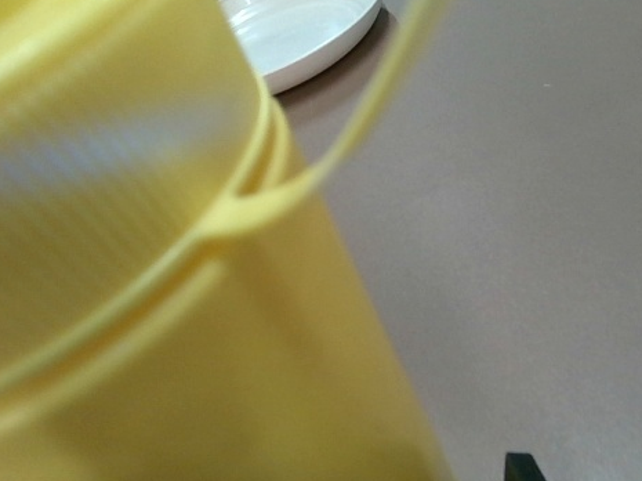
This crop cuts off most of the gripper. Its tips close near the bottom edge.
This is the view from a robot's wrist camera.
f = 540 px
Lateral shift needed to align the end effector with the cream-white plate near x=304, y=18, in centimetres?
left by 5.5
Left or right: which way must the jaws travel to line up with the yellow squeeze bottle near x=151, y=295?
left
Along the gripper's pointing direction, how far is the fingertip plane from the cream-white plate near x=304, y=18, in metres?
0.307
